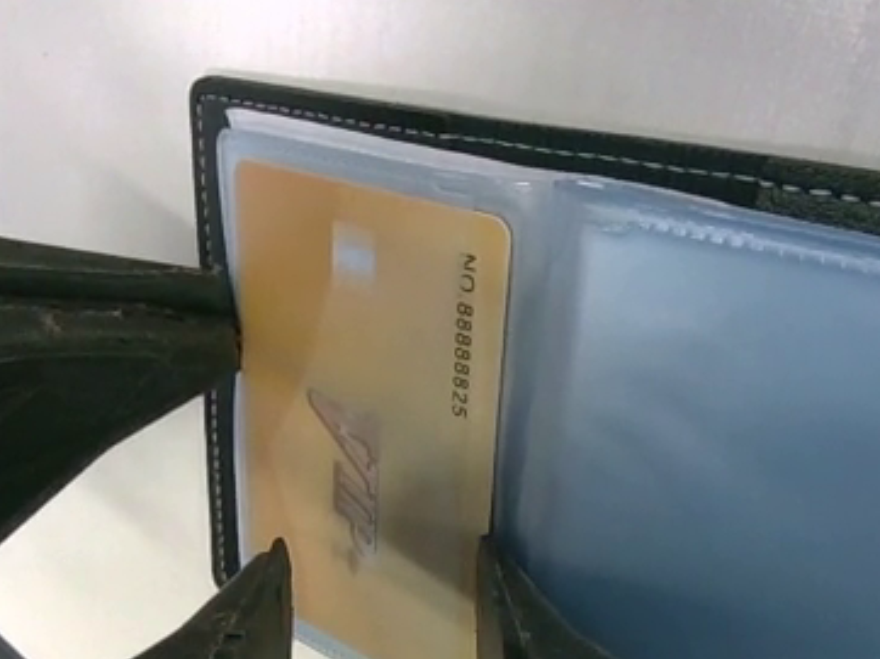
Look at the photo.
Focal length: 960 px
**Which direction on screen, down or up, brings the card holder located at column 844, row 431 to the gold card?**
up

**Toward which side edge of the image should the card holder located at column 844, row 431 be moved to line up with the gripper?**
left

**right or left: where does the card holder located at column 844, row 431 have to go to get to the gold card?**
left

